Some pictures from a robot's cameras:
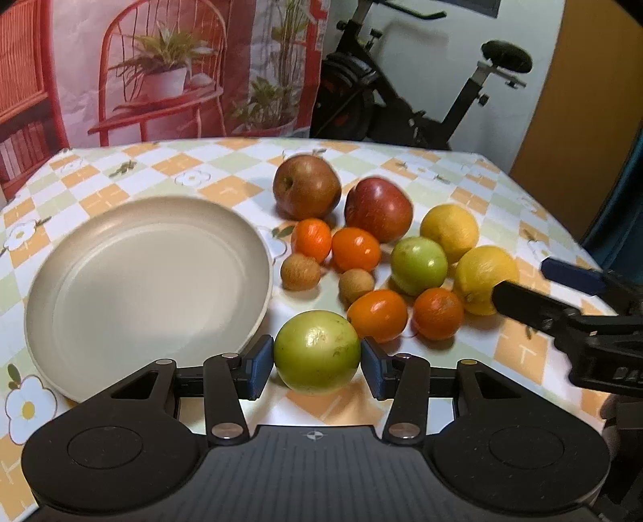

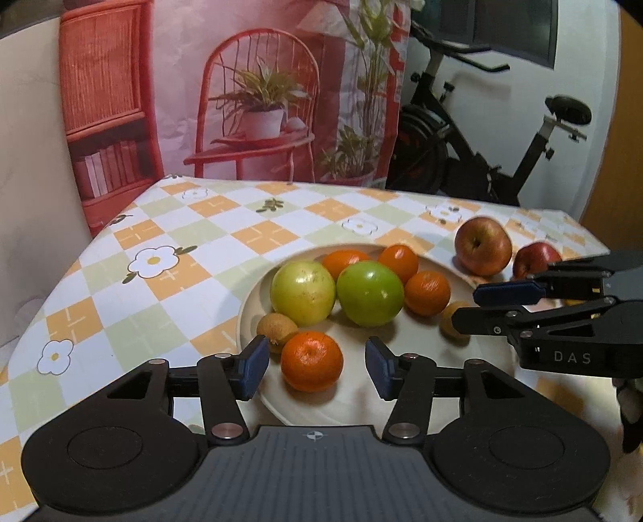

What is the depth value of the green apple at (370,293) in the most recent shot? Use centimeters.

19

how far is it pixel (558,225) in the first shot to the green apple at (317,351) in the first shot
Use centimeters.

51

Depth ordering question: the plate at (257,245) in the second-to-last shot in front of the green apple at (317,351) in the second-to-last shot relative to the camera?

no

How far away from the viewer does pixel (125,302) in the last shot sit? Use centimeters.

22

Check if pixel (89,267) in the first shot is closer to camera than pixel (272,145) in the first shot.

yes

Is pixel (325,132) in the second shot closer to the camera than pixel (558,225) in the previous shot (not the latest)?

no

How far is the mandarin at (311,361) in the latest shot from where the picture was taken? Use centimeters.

16

